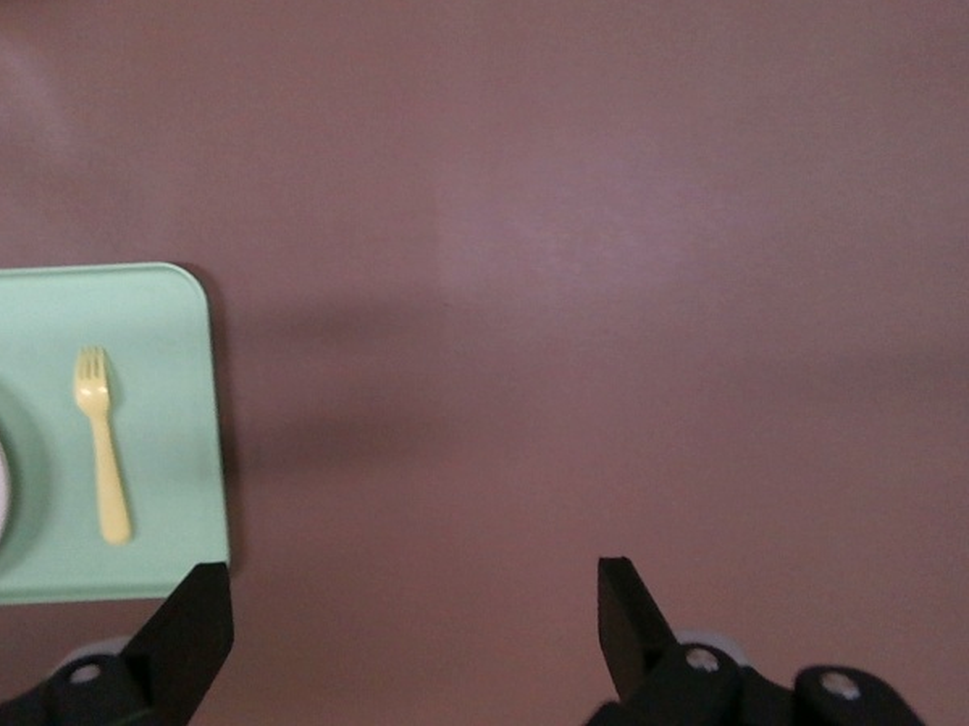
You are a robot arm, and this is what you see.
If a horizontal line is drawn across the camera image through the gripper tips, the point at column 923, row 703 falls below it.
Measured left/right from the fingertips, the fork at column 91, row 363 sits 10.6 inches left.
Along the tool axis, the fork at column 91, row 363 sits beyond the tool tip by 12.8 inches.
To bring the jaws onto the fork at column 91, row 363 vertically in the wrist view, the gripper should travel 0.2 inches up.
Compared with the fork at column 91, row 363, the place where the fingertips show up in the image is lower.
